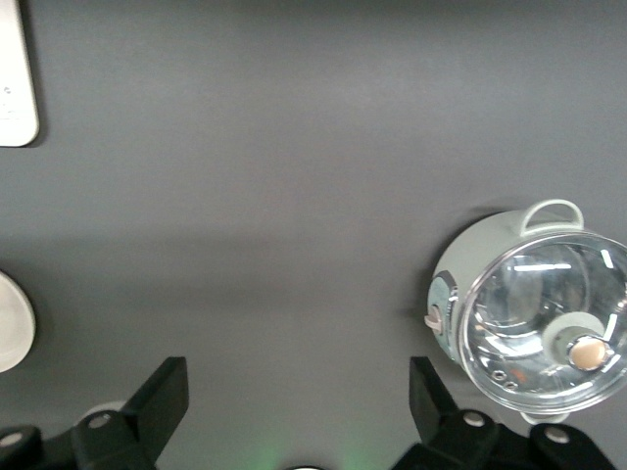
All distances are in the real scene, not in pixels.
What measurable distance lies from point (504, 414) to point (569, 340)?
0.302m

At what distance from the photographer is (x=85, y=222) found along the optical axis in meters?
0.569

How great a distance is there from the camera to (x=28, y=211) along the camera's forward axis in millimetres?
566

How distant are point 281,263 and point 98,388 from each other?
1.295ft

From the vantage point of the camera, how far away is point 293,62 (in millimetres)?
505

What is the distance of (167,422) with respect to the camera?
13.3 cm

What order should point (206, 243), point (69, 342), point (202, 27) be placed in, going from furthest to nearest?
point (69, 342) > point (206, 243) > point (202, 27)

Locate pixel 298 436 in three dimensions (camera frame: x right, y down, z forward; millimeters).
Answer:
(-31, 353, 665)

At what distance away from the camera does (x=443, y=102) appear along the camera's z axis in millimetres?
514

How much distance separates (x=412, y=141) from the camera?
1.736 ft

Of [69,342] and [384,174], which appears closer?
[384,174]

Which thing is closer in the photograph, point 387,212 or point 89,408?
point 387,212

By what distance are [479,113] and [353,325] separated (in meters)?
0.364

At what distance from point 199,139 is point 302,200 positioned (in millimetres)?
168

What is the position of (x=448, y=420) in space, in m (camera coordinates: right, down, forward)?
(0.039, 0.054, 0.110)

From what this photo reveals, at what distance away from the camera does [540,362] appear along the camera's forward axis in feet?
1.545

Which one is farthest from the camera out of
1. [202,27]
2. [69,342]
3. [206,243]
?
[69,342]

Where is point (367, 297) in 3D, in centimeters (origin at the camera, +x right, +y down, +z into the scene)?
(8.1, 9.5, 59.3)

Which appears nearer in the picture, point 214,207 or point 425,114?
point 425,114

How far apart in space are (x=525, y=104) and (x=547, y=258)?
8.50 inches

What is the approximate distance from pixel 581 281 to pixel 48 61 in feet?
2.590

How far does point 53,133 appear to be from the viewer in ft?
1.755

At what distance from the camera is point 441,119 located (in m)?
0.521
